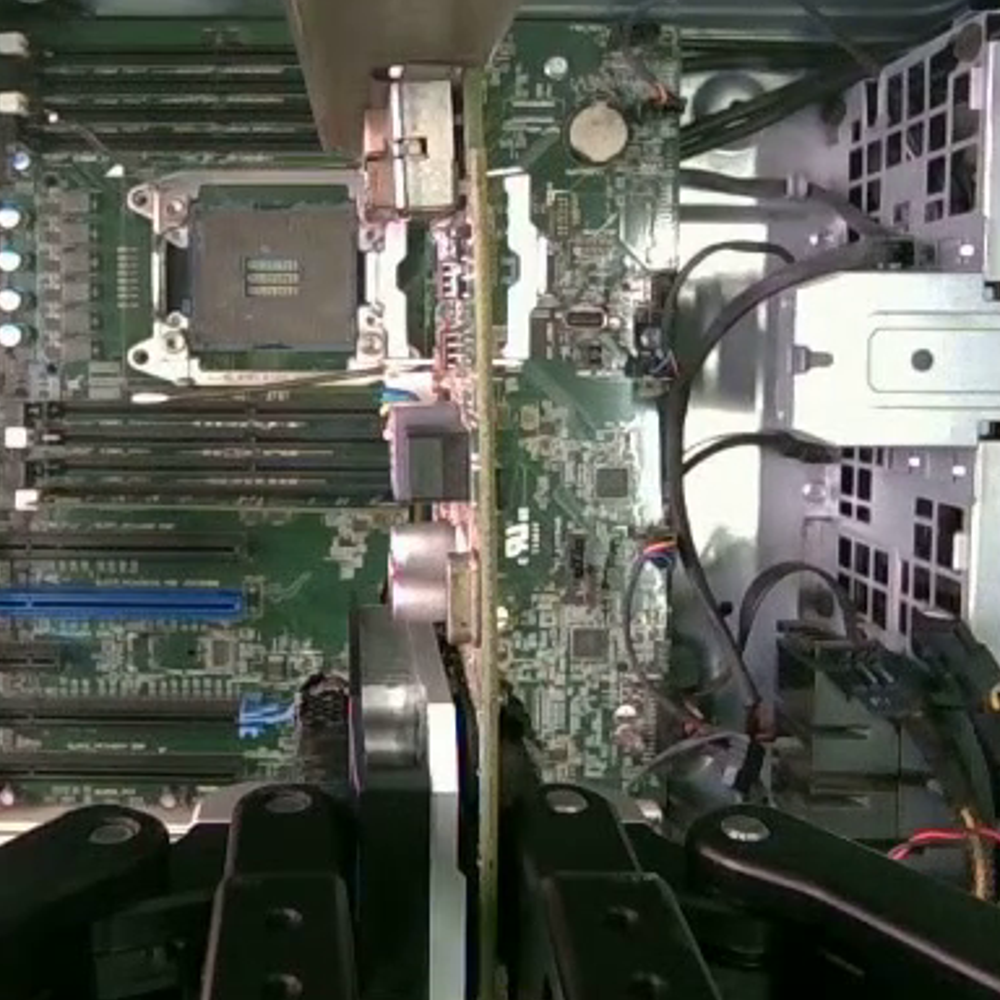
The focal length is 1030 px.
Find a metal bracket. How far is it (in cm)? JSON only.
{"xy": [915, 360], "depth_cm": 28.3}
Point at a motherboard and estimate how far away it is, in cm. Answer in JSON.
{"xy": [144, 324], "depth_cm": 36.4}
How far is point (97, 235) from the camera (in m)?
0.362
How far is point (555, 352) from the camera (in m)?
0.364
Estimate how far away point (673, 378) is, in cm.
35.6
